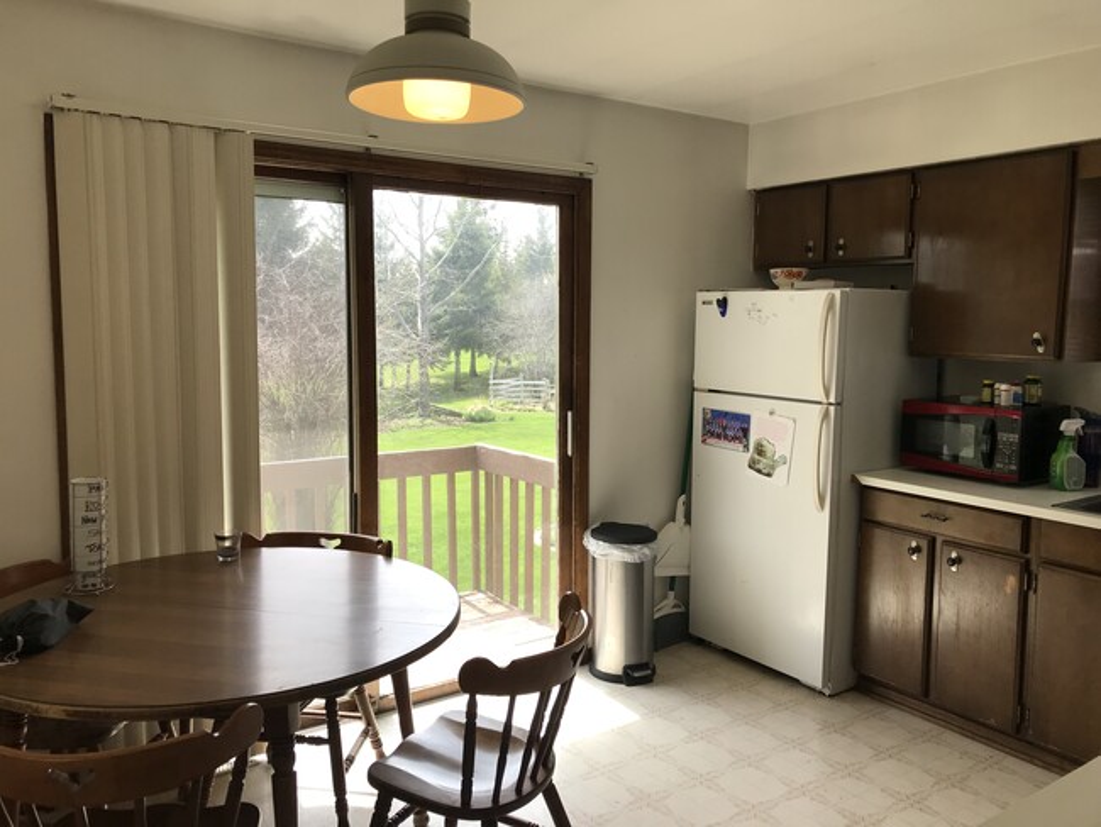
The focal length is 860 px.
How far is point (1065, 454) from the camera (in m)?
3.133
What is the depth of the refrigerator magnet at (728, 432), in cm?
385.5
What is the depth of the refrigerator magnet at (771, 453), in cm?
363.5
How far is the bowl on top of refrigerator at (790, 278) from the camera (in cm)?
376.8
